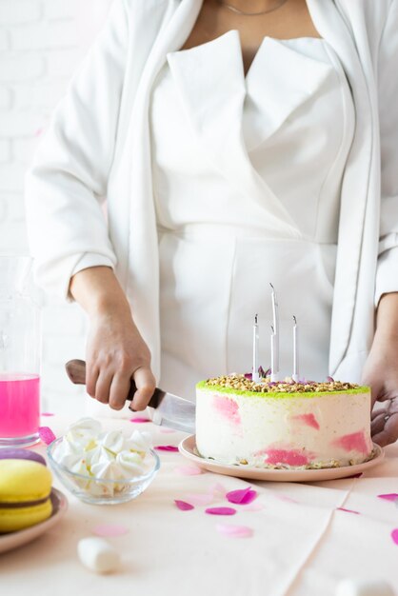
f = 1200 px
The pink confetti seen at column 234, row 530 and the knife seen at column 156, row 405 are 0.42 m apart.
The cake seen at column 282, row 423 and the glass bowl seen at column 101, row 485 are 0.23 m apart.
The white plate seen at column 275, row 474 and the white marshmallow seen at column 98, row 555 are 0.32 m apart.
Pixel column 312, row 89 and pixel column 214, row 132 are 0.16 m apart.
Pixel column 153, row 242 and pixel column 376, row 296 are 0.34 m apart.
